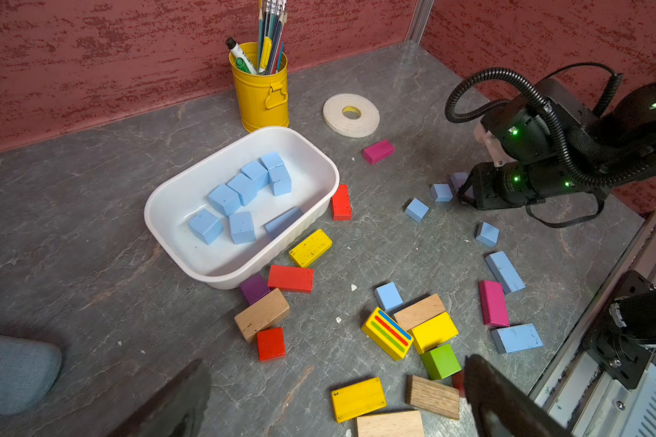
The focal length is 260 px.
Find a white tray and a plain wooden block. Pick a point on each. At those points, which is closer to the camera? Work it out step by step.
White tray: pixel (221, 264), depth: about 36.0 cm
Plain wooden block: pixel (387, 428), depth: about 28.4 cm
Depths: 28.4 < 36.0
Answer: plain wooden block
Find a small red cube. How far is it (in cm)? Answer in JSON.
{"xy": [269, 338], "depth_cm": 29.7}
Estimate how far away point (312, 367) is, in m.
0.315
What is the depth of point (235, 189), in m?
0.390
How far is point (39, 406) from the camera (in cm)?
26.3
